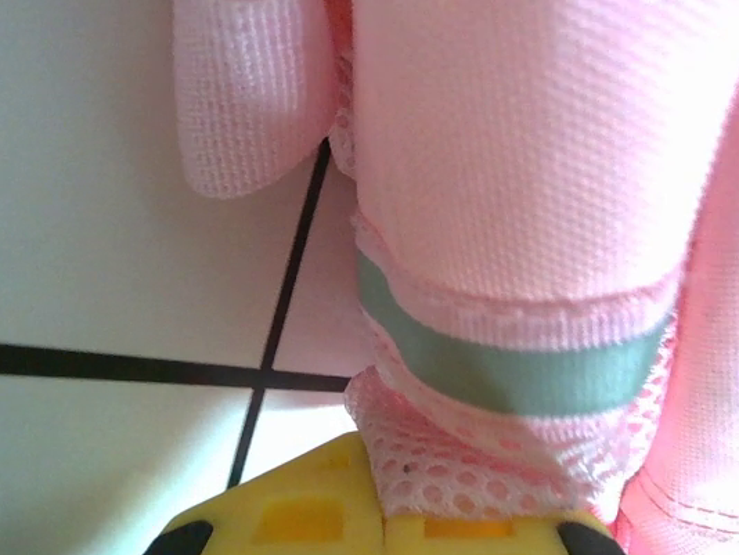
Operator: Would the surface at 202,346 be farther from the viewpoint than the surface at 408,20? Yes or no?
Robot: yes
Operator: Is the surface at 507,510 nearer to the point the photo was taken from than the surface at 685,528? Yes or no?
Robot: yes
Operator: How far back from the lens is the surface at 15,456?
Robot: 7.1 centimeters
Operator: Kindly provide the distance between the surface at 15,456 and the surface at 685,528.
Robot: 10.0 centimeters
